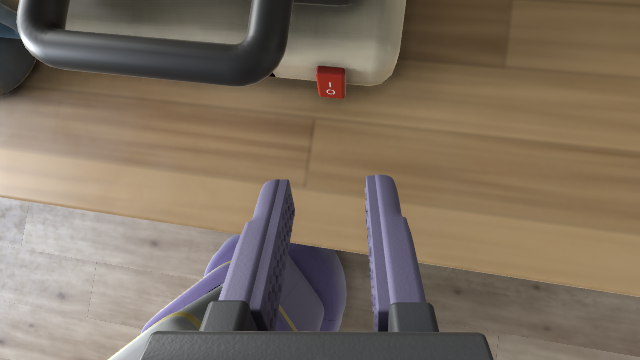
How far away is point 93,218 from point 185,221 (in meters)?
1.233

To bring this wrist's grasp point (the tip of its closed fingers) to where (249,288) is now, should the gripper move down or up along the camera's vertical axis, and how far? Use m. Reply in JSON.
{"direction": "down", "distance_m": 0.024}

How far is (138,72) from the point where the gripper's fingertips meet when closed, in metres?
0.090

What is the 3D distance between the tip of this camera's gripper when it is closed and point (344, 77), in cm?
7.6

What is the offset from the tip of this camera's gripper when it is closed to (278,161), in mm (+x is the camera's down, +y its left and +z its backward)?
(-17, 31, -86)

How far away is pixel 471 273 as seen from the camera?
1046mm

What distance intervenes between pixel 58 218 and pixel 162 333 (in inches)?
58.44

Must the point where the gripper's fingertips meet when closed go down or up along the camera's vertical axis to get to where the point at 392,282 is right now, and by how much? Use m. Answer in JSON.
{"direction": "down", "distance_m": 0.021}

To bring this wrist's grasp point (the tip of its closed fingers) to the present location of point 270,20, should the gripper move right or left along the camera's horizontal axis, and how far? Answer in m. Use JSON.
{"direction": "left", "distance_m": 0.022}

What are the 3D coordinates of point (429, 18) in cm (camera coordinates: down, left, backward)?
(-10.4, -7.0, -21.1)

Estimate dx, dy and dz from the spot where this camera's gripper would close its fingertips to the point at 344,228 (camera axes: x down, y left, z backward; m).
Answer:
(0.025, -0.012, -0.078)

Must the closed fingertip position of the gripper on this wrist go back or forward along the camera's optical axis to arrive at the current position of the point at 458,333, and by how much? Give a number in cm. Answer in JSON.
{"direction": "back", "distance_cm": 6.6}

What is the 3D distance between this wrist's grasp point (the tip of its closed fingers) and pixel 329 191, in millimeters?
81

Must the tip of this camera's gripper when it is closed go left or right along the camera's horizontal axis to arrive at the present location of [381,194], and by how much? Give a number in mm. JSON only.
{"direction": "right", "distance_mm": 18}

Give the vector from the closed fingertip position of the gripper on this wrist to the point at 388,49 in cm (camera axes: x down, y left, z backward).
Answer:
(-7.1, -3.1, -3.6)

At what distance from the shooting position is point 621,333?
3.242 ft

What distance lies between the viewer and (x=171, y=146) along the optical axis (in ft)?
0.739

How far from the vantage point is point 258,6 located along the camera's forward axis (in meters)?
0.123

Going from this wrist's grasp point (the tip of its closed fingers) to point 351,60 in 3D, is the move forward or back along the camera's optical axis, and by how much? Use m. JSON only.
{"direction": "forward", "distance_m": 0.040}

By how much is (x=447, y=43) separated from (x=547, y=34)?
0.059 m
